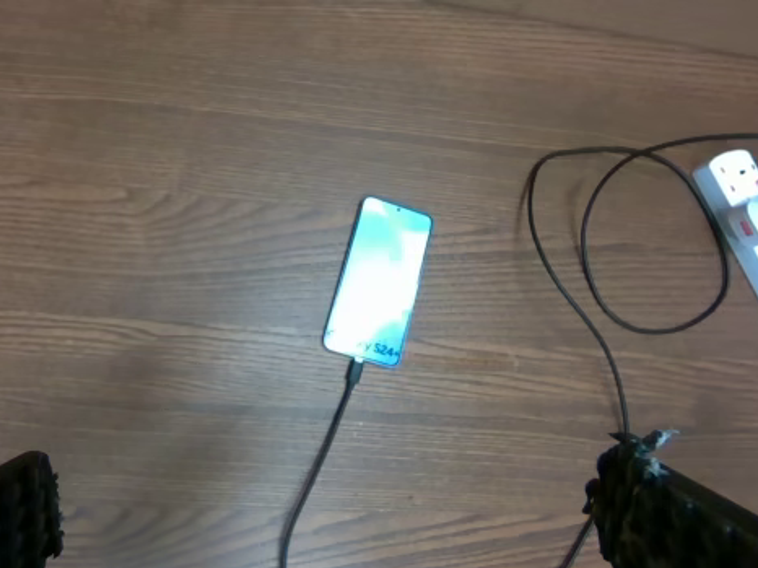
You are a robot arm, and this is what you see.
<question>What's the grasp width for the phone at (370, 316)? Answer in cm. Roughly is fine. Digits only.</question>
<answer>8</answer>
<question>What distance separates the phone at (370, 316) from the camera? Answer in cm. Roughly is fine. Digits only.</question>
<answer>51</answer>
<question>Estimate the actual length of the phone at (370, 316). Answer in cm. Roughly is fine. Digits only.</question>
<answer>16</answer>
